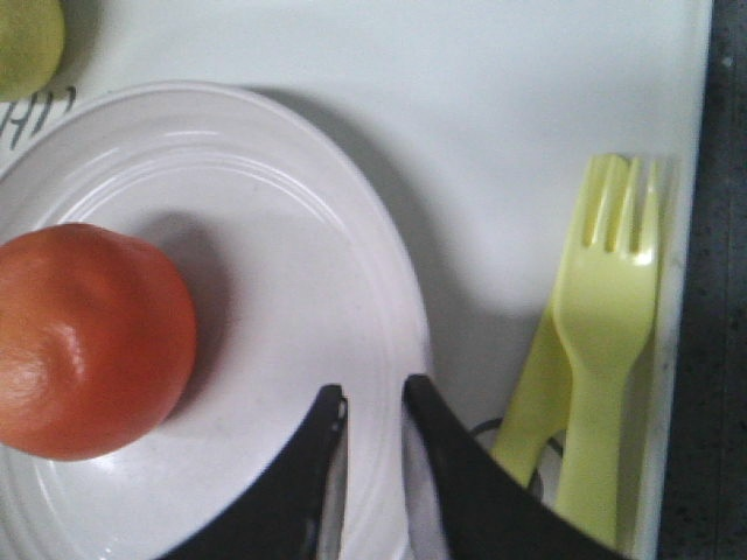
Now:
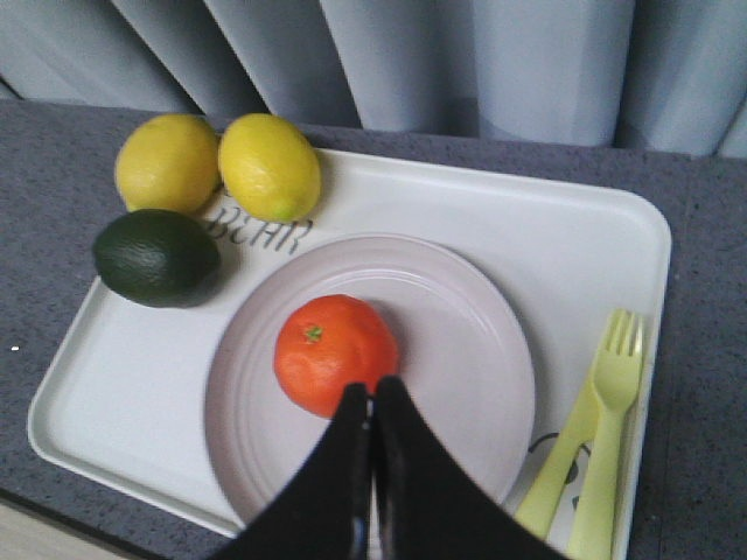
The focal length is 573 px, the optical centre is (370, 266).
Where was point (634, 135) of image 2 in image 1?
out of view
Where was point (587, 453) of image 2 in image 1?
[558, 453]
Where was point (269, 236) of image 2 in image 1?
[16, 127]
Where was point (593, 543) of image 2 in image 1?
out of view
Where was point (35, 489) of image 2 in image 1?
out of view
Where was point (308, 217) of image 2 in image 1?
[64, 83]
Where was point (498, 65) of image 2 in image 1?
out of view
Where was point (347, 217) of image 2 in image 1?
[123, 68]
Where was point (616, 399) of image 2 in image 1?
[608, 348]
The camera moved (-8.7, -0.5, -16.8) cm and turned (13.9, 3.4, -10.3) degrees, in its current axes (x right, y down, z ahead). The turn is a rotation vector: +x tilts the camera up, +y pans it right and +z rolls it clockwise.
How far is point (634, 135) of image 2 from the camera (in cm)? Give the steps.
In image 1: out of view, so can't triangulate
Depth by eye ≈ 39.1 cm
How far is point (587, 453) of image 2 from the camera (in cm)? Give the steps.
In image 1: (558, 453)
Lens distortion: small
Without the rotation = (558, 453) rotated by (-13.9, -3.4, 10.3) degrees = (489, 651)
Shift in y = 651 - 453 = 198 px
Pixels from centre = 651 - 266 = 385 px
Depth = (focal length * move down - pixels from centre * move ahead) / shift = (573 * (-0.5) - 385 * (-16.8)) / 198 = (-286.5 - (-6468)) / 198 = 6181.5 / 198 = 31.2 cm
